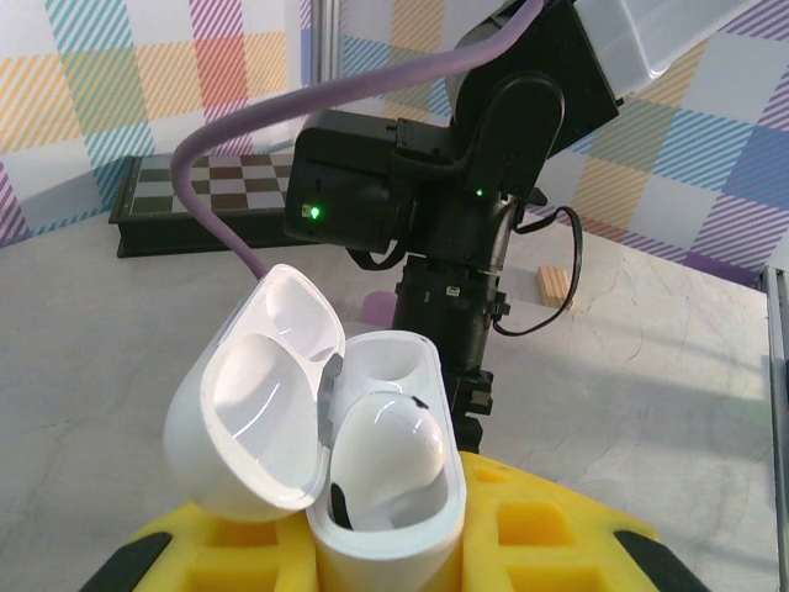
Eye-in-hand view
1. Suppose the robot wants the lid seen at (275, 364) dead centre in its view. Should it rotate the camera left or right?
Left
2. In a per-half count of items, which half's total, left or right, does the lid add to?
Left
